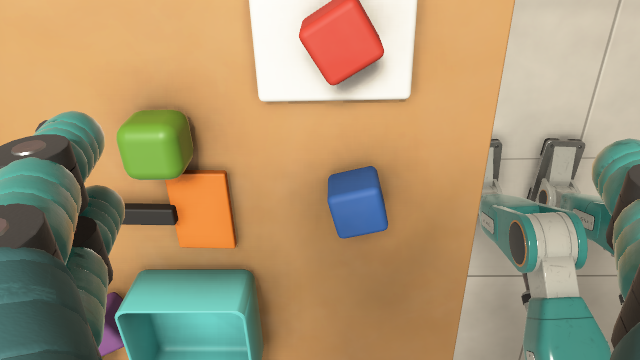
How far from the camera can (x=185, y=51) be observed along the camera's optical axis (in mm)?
322

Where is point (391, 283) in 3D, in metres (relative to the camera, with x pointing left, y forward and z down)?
(-0.066, 0.425, 0.096)

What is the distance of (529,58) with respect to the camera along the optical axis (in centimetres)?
106.0

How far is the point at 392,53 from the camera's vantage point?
31.0cm

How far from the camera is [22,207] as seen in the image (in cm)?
7.8

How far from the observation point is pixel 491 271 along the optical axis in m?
1.381

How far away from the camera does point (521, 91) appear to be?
3.609 feet

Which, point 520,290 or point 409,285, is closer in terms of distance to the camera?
point 409,285

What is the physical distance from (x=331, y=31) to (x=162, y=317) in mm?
332

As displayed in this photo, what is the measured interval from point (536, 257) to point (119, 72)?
0.698m

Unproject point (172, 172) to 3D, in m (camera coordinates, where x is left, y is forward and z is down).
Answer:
(0.104, 0.323, -0.005)

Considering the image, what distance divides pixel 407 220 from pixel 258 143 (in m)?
0.141

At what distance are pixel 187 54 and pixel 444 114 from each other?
19.1cm

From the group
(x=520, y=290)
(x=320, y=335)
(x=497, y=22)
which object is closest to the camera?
(x=497, y=22)

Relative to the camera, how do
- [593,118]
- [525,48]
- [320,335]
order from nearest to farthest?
[320,335] → [525,48] → [593,118]

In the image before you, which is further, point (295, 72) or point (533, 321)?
point (533, 321)

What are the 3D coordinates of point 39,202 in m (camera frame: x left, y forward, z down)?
(0.051, 0.083, 0.004)

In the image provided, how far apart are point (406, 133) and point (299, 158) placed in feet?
0.280

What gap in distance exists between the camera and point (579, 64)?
1.064 metres

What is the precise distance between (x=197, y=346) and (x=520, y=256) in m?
0.577

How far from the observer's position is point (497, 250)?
1.341 metres

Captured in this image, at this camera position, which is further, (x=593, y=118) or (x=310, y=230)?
(x=593, y=118)

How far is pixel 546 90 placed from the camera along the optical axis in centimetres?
109.7
